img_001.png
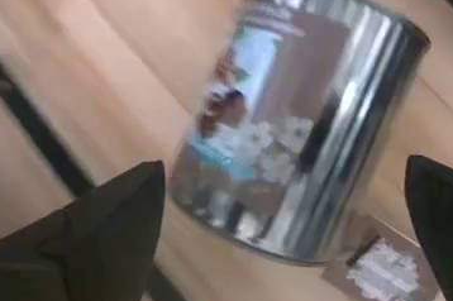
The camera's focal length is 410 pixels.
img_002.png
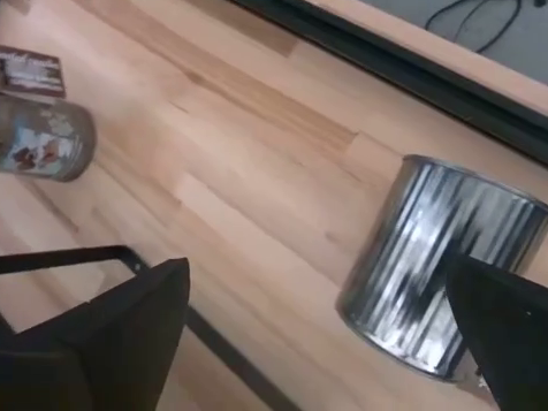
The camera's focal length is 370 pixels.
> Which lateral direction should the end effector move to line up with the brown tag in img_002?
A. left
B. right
A
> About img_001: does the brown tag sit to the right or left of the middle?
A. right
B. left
A
